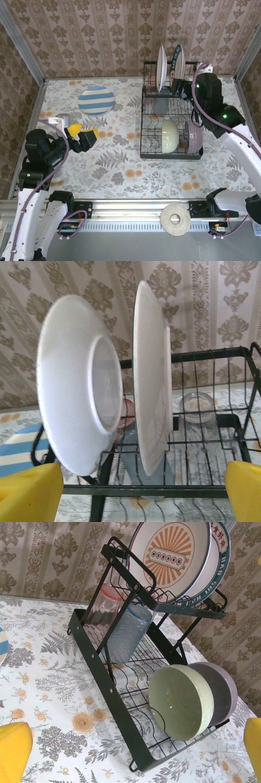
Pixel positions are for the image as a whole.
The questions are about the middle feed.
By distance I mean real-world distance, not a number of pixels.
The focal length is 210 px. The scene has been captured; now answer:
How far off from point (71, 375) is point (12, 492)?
0.119 metres

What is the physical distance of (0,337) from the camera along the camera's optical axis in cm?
56.2

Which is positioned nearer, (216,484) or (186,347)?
(216,484)

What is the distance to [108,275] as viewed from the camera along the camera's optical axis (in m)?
0.422

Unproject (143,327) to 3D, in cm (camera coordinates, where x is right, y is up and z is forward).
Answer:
(1.0, 4.6, 15.2)

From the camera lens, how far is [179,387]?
24.57 inches

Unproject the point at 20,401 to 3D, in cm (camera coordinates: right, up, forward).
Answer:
(-38.3, -3.5, 75.5)

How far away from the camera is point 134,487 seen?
20.6cm

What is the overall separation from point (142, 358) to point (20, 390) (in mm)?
674

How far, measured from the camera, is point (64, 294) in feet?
1.512

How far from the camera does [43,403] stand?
158mm

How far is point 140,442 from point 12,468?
53.9cm

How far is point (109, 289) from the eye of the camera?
442 mm

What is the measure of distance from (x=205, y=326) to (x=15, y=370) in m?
0.547

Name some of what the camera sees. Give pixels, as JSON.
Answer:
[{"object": "black wire dish rack", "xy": [183, 491]}]

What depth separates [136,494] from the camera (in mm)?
206

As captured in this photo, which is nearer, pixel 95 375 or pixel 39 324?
pixel 95 375

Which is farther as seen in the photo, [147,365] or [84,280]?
[84,280]
